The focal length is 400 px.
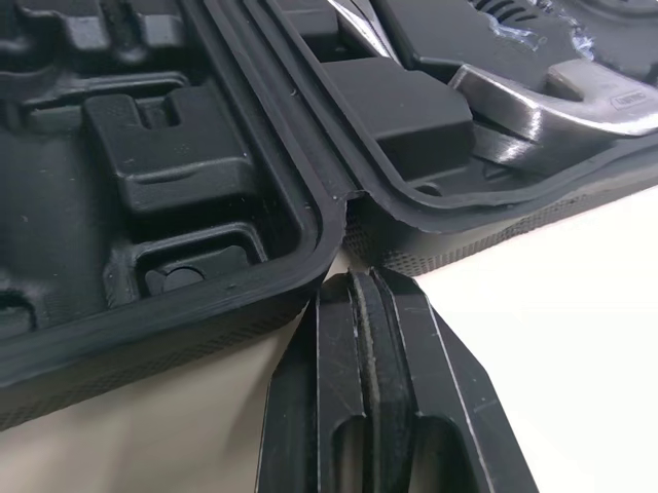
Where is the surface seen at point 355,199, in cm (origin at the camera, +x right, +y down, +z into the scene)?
(0.5, -1.0, 8.8)

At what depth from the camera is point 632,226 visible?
0.438 ft

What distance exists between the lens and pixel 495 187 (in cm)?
11.4

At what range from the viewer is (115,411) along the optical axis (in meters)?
0.09

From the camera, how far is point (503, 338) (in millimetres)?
104

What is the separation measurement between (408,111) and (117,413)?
0.10m

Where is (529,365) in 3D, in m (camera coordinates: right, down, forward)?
(0.050, 0.030, 0.101)

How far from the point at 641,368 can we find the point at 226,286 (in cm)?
11.0

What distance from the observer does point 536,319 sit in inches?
4.27

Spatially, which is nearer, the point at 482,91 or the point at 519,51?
the point at 482,91

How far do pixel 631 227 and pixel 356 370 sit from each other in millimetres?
122

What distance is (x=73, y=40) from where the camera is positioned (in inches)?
4.42

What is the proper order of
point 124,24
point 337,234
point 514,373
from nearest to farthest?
1. point 337,234
2. point 514,373
3. point 124,24

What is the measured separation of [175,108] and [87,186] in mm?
28

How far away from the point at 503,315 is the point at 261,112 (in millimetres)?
82

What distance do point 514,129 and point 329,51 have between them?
0.06m

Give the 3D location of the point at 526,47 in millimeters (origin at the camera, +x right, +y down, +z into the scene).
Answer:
(69, -70, 141)

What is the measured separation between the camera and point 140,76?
0.12 metres

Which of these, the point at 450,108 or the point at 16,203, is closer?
the point at 16,203

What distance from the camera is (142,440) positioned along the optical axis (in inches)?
3.26

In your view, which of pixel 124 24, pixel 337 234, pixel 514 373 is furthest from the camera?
pixel 124 24

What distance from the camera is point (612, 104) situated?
11.9cm
